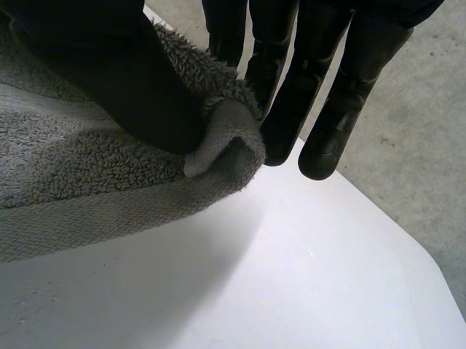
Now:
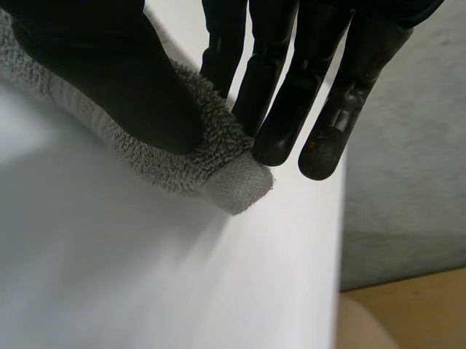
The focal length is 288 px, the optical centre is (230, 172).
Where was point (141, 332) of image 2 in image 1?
out of view
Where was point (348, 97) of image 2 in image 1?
moved
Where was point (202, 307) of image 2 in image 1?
out of view
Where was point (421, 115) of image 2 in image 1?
out of view
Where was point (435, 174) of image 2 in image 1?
out of view
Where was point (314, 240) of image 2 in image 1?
out of view
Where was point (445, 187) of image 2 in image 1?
out of view
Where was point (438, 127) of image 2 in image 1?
out of view
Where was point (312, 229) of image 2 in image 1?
out of view
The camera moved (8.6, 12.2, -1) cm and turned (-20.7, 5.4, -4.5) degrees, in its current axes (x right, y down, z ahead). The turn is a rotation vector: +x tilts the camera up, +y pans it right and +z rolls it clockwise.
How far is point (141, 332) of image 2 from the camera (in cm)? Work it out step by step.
Match in image 1: out of view, so can't triangulate
Estimated depth ≈ 13.7 cm
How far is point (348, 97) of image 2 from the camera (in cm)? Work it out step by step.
Match in image 1: it moved, so can't triangulate
Estimated depth ≈ 12.2 cm
